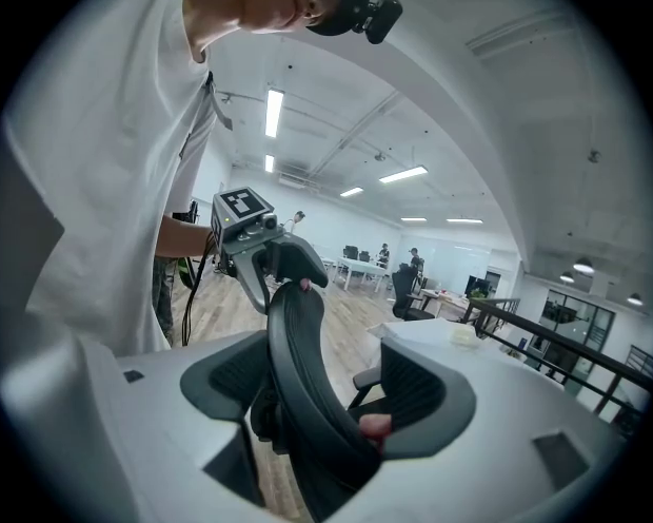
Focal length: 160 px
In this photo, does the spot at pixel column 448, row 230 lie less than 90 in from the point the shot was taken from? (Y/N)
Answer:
N
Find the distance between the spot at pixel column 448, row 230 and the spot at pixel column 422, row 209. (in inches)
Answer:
As the crow flies, the spot at pixel column 448, row 230 to the spot at pixel column 422, row 209 is 49.3 in.
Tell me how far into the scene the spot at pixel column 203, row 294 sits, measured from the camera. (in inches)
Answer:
The distance from the camera to the spot at pixel column 203, row 294 is 71.8 in.
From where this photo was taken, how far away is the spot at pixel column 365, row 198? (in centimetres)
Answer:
The spot at pixel column 365, row 198 lies at roughly 539.1 cm from the camera.
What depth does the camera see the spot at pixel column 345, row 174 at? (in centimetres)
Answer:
The spot at pixel column 345, row 174 has a depth from the camera of 464.8 cm.
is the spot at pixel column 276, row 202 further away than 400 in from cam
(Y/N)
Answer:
N
